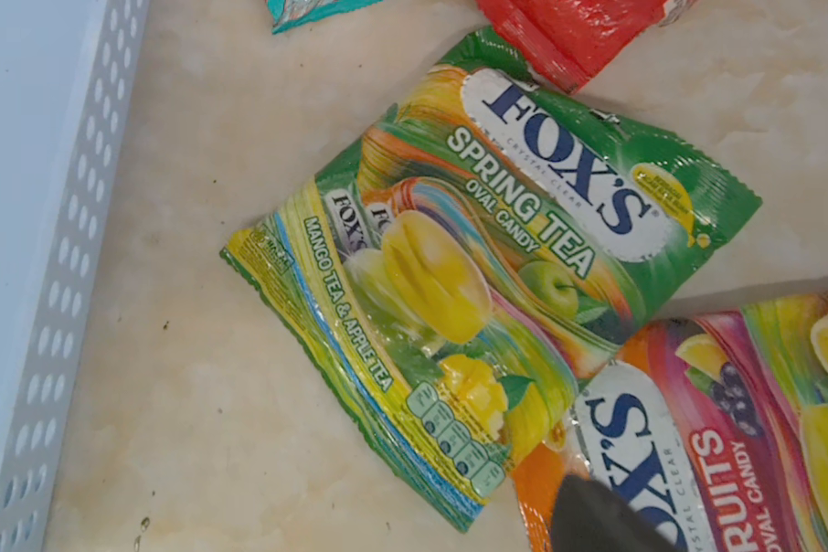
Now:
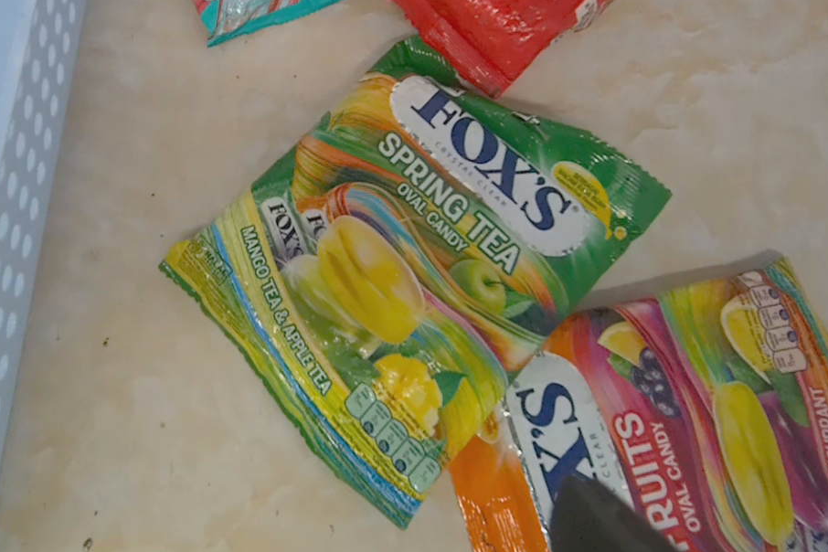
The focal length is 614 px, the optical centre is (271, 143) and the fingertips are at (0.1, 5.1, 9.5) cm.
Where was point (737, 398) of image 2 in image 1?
[827, 421]
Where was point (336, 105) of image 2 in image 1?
[404, 97]
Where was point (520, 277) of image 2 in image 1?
[594, 282]
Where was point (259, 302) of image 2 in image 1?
[320, 294]
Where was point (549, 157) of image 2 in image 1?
[628, 158]
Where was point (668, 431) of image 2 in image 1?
[750, 452]
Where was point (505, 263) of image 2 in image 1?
[578, 267]
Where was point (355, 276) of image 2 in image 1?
[420, 273]
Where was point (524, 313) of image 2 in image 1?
[597, 319]
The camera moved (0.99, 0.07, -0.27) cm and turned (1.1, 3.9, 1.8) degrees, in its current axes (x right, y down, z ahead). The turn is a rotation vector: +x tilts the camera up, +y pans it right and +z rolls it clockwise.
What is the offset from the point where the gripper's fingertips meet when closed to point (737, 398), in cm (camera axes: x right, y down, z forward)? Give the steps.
In image 1: (827, 421)
Lens distortion: small
With the camera's turn undone = (827, 421) rotated by (-1.1, -3.9, -1.8) degrees = (767, 403)
Parallax in x = 767 - 737 = 30 px
Pixels from centre = 767 - 271 = 496 px
Depth = (focal length * move right - pixels from centre * move ahead) / parallax = (614 * 0.99 - 496 * (-0.27)) / 30 = (607.86 - (-133.92)) / 30 = 741.78 / 30 = 24.7 cm
Right of the camera ~ 18.8 cm
Down from the camera ~ 9.5 cm
Offset = (right, down, depth) - fingertips = (18.8, 9.5, 24.7) - (0.1, 5.1, 9.5) = (18.7, 4.4, 15.2) cm
Between the fingers? no
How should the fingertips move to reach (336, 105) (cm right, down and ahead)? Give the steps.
In image 1: (404, 97)
Lens distortion: small
With the camera's turn undone = (404, 97) rotated by (-1.1, -3.9, -1.8) degrees = (359, 106)
Parallax in x = 359 - 336 = 23 px
Pixels from centre = 359 - 271 = 88 px
Depth = (focal length * move right - pixels from centre * move ahead) / parallax = (614 * 0.99 - 88 * (-0.27)) / 23 = (607.86 - (-23.76)) / 23 = 631.62 / 23 = 27.5 cm
Right of the camera = (x - centre x) * depth / focal length = (336 - 271) * 27.5 / 614 = 2.9 cm
Down from the camera = (y - centre y) * depth / focal length = (105 - 143) * 27.5 / 614 = -1.7 cm
Offset = (right, down, depth) - fingertips = (2.9, -1.7, 27.5) - (0.1, 5.1, 9.5) = (2.8, -6.8, 18.0) cm
Between the fingers? no
